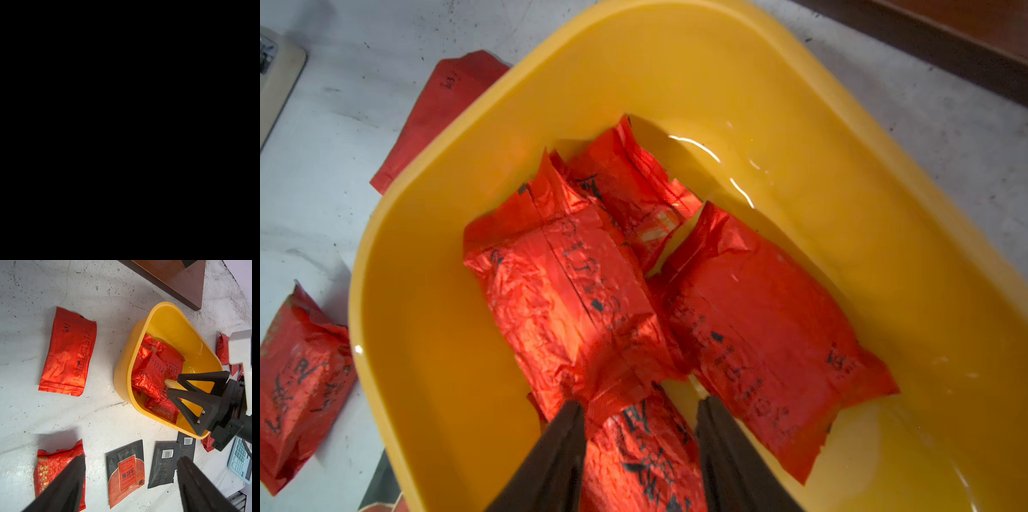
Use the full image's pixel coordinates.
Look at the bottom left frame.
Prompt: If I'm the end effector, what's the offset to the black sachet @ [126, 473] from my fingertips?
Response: 0.5 inches left; 6.4 inches down; 3.9 inches forward

